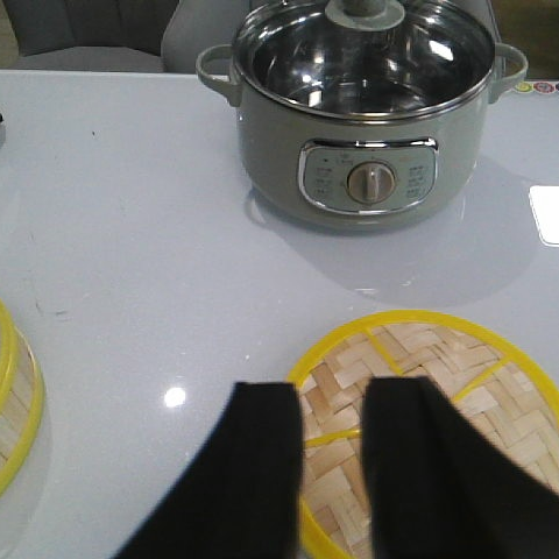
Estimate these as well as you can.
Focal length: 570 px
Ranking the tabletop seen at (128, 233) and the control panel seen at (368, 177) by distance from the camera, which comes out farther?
The tabletop.
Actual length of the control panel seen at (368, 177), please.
It's about 12.0 cm long.
